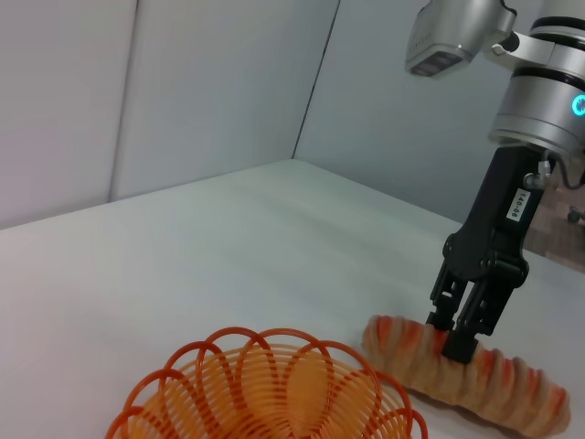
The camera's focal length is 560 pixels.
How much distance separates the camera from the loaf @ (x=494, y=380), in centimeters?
around 34.8 cm
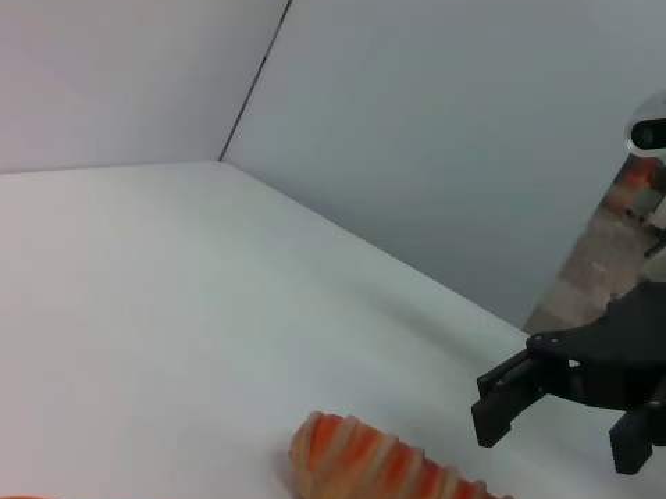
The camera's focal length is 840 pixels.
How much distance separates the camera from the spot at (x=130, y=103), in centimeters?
around 66.1 cm
